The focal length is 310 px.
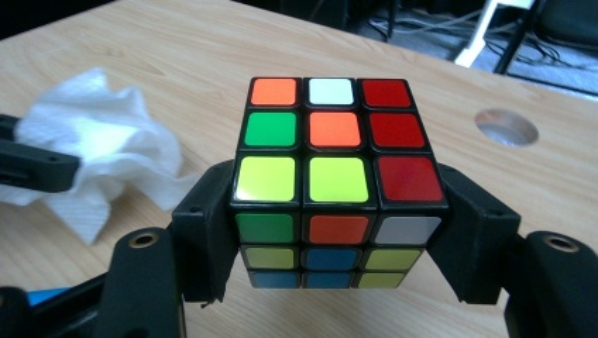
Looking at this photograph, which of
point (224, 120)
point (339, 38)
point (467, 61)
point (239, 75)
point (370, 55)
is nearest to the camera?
point (224, 120)

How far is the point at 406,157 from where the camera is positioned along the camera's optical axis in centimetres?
7.9

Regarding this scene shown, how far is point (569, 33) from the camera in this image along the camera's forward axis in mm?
790

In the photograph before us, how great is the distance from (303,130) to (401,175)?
2.8 centimetres

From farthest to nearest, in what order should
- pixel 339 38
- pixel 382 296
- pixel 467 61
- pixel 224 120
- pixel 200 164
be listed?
pixel 467 61, pixel 339 38, pixel 224 120, pixel 200 164, pixel 382 296

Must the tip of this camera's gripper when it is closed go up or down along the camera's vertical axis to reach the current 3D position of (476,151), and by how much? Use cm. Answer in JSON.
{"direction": "up", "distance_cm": 2.0}

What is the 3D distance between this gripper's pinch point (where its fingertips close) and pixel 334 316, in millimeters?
87

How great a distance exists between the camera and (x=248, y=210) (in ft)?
0.228

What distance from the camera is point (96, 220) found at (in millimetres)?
179

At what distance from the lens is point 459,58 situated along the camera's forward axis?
4.815 ft

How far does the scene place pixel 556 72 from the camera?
142.3 cm

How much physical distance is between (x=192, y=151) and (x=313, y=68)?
162 mm

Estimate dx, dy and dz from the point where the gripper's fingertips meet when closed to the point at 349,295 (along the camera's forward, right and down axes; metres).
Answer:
(0.056, 0.019, 0.063)

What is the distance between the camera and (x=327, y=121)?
0.086 m

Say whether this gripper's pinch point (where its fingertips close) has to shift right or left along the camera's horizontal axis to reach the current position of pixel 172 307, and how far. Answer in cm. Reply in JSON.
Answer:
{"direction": "left", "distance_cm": 2.8}

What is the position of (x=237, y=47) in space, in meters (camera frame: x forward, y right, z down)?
(0.364, -0.072, -0.145)

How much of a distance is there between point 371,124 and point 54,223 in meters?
0.221

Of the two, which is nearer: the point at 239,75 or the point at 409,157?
the point at 409,157

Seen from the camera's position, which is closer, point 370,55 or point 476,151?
point 476,151

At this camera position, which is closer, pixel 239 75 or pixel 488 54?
pixel 239 75

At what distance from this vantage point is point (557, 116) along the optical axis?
0.888ft

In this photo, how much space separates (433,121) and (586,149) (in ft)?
0.380

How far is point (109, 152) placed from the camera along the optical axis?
0.527 ft

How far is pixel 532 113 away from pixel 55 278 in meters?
0.381

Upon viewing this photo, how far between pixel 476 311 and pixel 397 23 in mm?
1929

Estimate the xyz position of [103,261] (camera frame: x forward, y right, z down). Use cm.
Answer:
(18.3, -11.7, 5.6)

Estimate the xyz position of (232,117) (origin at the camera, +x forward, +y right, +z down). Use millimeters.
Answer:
(274, -59, -46)
